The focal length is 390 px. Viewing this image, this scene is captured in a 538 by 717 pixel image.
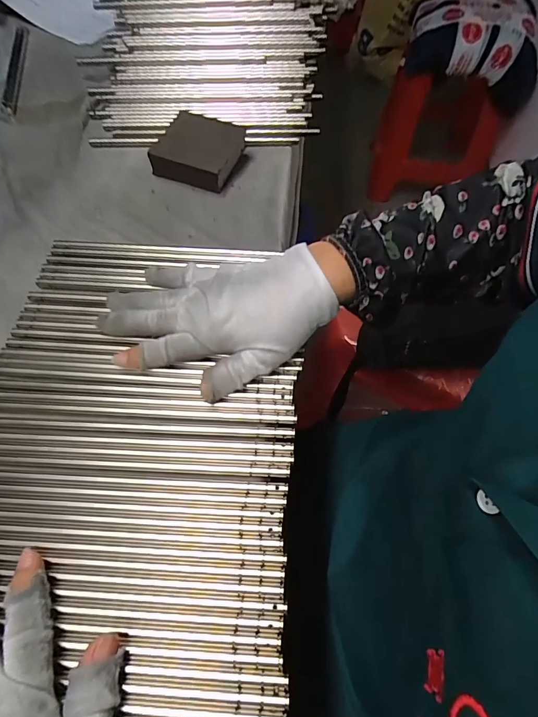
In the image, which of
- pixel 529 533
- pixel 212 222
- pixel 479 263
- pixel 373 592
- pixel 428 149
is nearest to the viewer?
pixel 529 533

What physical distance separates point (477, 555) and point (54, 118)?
58.5 cm

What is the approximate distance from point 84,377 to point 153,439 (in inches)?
2.97

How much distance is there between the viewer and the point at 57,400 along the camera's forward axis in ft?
0.906

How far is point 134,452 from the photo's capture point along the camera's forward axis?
0.254 metres

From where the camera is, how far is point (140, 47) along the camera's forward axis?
494mm

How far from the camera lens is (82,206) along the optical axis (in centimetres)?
38.9

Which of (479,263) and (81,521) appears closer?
(81,521)

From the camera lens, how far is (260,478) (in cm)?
24.2

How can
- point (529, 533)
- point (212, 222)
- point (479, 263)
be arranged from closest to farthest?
1. point (529, 533)
2. point (479, 263)
3. point (212, 222)

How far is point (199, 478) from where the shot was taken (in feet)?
0.800

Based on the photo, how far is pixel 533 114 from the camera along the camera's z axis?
49.75 inches

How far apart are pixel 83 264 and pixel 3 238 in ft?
0.297

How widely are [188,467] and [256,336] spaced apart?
0.096 metres

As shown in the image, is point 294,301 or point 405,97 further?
point 405,97

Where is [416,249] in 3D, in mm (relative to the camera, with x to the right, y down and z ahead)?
(100, -73, 269)

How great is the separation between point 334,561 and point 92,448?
0.713 feet

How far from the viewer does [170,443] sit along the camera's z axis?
0.841ft

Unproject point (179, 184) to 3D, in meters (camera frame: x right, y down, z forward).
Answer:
(-0.090, -0.174, 0.404)

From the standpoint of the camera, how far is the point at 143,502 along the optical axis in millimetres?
237

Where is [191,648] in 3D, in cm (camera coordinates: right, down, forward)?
(-4.1, 15.4, 19.6)

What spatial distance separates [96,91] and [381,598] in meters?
0.596
